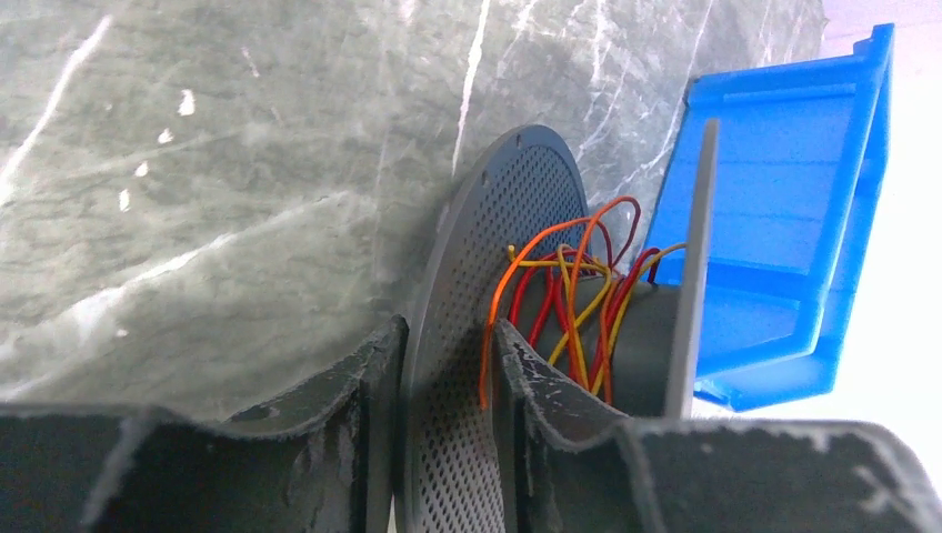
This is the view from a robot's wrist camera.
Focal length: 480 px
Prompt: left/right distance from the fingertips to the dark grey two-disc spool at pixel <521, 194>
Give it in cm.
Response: 2.7 cm right

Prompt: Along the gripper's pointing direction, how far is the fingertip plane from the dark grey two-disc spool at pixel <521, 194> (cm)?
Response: 7.0 cm

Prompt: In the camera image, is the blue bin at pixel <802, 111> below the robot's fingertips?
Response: No

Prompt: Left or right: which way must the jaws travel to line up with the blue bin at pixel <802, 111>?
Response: Right

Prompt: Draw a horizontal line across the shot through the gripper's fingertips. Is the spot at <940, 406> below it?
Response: Yes

